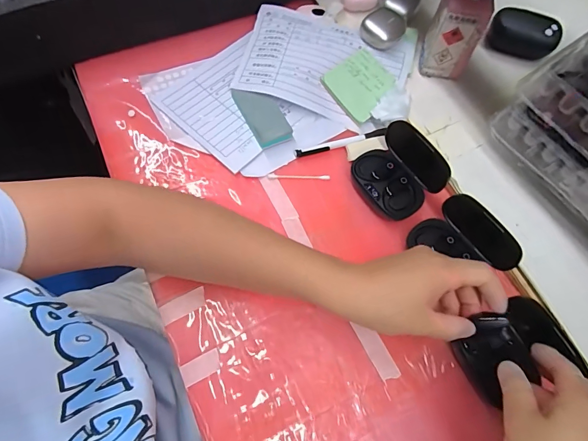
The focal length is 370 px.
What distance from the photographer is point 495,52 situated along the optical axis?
0.50 m

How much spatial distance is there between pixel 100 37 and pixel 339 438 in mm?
522

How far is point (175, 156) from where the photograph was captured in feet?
1.40

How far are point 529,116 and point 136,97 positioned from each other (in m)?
0.44

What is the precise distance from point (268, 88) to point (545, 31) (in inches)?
14.25

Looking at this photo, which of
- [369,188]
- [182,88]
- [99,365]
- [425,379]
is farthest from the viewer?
[182,88]

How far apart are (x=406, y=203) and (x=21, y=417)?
14.07 inches

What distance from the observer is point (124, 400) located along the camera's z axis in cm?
25.9

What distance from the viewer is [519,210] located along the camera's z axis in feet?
1.38

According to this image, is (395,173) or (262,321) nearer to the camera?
(262,321)

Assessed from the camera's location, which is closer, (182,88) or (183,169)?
(183,169)

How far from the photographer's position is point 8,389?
19.5 cm

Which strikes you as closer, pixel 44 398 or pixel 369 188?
pixel 44 398

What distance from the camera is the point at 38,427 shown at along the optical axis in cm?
20.4

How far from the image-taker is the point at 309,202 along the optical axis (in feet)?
1.38

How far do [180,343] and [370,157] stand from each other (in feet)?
0.92

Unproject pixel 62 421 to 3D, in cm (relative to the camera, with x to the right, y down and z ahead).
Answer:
(-13.4, 11.6, 21.6)

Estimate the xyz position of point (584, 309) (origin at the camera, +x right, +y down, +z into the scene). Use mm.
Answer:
(303, 93, 383)

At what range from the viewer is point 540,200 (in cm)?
42.6

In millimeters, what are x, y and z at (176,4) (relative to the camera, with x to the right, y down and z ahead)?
(-148, -271, 466)

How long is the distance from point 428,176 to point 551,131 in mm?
121

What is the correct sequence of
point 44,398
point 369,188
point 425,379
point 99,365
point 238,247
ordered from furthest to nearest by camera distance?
1. point 369,188
2. point 425,379
3. point 238,247
4. point 99,365
5. point 44,398

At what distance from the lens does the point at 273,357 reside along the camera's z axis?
35.2cm
